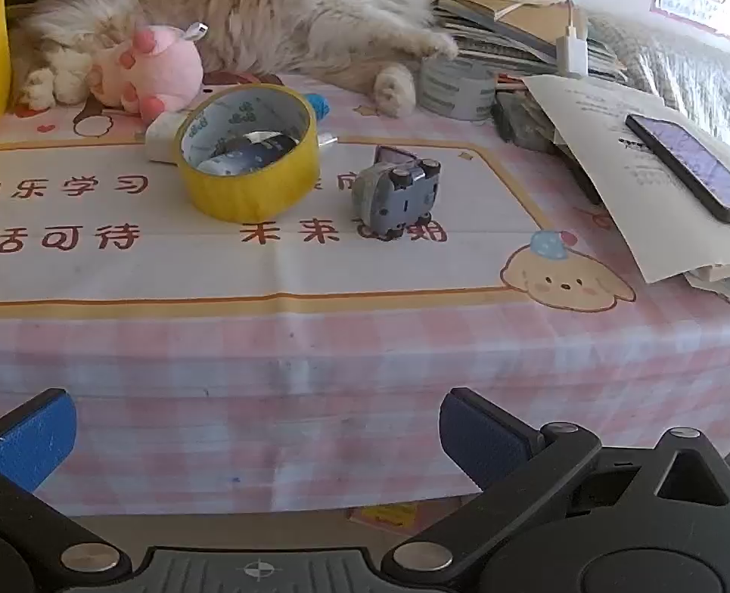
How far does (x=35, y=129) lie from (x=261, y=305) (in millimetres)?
280

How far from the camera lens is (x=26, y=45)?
43.8cm

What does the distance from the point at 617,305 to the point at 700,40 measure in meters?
1.23

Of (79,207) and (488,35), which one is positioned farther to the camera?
(488,35)

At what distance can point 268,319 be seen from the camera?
27.8 centimetres

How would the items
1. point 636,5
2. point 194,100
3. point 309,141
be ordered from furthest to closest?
point 636,5, point 194,100, point 309,141

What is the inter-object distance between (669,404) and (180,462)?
1.127 ft

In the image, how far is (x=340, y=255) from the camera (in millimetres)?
329

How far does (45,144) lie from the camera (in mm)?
377

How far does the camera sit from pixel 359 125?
476 millimetres

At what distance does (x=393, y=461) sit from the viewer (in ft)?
1.12

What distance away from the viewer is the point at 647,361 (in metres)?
0.33

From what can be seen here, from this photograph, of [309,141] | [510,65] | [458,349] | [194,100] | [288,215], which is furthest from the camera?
[510,65]

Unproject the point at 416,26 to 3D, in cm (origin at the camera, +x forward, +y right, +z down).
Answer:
(54.8, 6.4, -28.1)

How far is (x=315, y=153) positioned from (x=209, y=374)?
151 millimetres

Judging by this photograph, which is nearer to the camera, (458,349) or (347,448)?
(458,349)

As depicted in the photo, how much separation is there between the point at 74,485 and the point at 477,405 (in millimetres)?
290

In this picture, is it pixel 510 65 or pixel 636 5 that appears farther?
pixel 636 5

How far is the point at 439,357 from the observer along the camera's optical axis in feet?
0.94

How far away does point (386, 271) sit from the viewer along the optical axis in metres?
0.33

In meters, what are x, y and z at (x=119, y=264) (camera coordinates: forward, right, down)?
(0.288, -0.133, -0.017)

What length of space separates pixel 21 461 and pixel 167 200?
0.28 meters

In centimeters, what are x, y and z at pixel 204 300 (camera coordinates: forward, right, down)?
(28.0, -8.1, 0.2)
